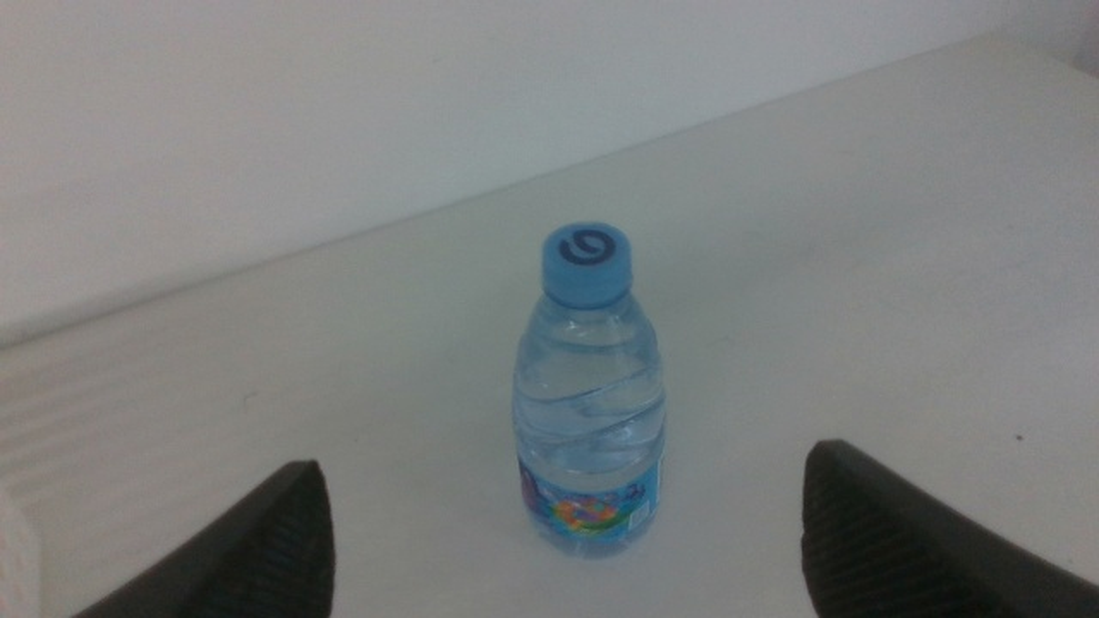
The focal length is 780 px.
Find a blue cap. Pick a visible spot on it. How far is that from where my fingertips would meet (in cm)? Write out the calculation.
Where the fingertips would meet: at (574, 510), depth ≈ 11.9 cm
Blue cap: at (586, 249), depth ≈ 27.5 cm
Forward = object depth - fingertip depth = 27.5 - 11.9 = 15.6 cm
Right of the fingertips ≈ 0.9 cm
Down from the fingertips ≈ -5.2 cm
Total distance = sqrt(forward^2 + right^2 + down^2) = sqrt(15.6^2 + 0.9^2 + (-5.2)^2) = 16.5 cm
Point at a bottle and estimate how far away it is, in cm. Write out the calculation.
Position in the image: (586, 380)
Edges: (514, 390), (663, 390)
Span in the image = 663 - 514 = 149 px
True span ≈ 6.1 cm
Distance from the camera = focal length * true span / span in the image = 780 * 6.1 / 149 = 31.9 cm
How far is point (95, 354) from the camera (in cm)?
49.9
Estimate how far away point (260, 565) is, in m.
0.092
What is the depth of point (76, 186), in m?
0.470
